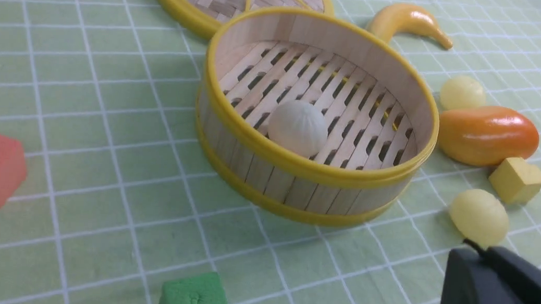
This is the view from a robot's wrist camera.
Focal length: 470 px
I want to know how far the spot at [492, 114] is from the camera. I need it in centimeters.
That's 47.7 centimeters.
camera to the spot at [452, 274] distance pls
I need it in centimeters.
About 10.6 centimeters from the camera.
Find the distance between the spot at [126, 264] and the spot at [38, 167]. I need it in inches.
Somewhere around 4.1 inches.
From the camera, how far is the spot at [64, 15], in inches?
Somewhere near 18.7 inches.
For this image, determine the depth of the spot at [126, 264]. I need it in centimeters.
I'd say 32.5 centimeters.
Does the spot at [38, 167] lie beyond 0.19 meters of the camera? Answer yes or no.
Yes.
